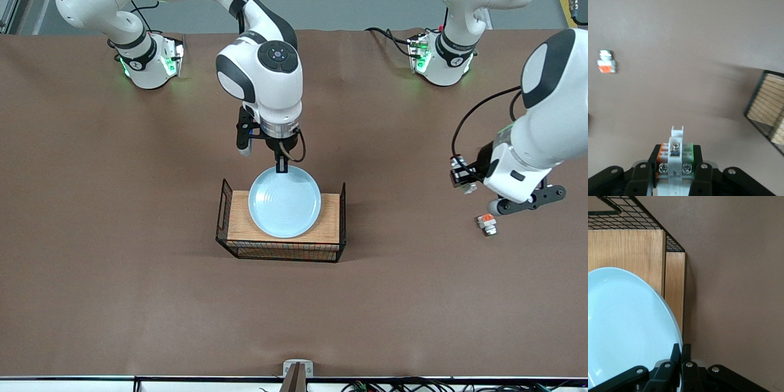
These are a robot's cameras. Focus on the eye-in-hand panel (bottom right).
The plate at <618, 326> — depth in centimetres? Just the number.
18.9
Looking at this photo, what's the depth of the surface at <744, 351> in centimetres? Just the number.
35.1
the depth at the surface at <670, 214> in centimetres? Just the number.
35.8
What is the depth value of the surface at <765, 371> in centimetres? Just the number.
34.6
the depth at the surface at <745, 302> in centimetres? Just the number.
34.4
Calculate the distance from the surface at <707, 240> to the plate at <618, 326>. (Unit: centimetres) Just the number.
25.7
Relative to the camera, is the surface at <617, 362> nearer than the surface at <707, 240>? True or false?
true
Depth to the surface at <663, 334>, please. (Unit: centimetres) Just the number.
17.0
